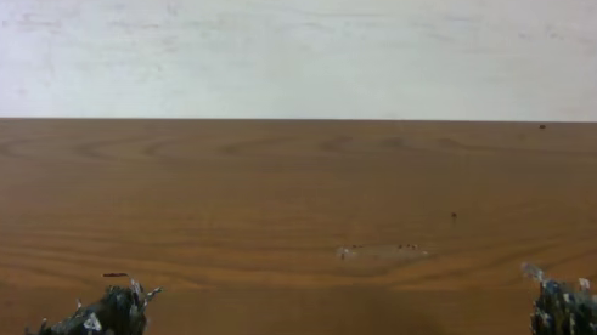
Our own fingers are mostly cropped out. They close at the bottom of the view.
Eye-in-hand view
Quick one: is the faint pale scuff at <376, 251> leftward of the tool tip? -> no
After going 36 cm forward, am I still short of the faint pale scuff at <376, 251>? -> no
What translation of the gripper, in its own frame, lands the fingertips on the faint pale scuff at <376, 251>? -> right by 4.1 cm, down by 14.1 cm, forward by 23.1 cm
